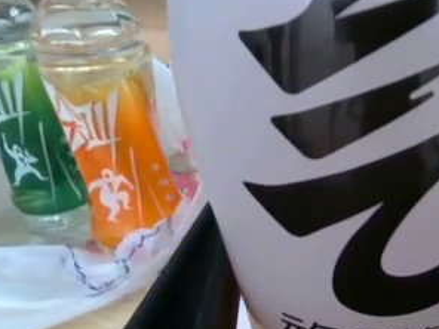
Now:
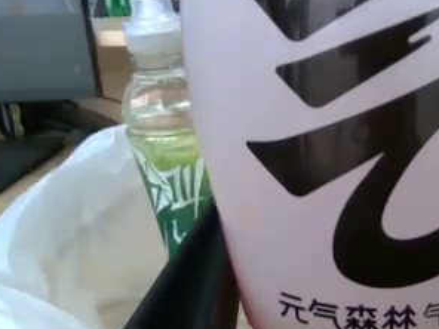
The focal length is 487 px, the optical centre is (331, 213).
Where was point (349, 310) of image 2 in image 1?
moved
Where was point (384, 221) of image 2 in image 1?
moved
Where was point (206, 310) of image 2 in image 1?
on the gripper
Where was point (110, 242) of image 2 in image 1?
out of view
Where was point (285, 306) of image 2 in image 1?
on the gripper
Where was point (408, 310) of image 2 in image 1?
moved
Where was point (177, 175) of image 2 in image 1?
out of view
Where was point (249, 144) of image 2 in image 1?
on the gripper
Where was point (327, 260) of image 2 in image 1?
moved
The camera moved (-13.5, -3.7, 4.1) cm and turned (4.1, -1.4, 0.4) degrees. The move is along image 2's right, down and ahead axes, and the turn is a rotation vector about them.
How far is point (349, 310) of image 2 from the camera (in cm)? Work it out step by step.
Match in image 1: it moved, so can't triangulate
Depth ≈ 8.1 cm
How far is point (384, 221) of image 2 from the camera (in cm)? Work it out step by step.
Match in image 1: it moved, so can't triangulate
Depth ≈ 7.1 cm
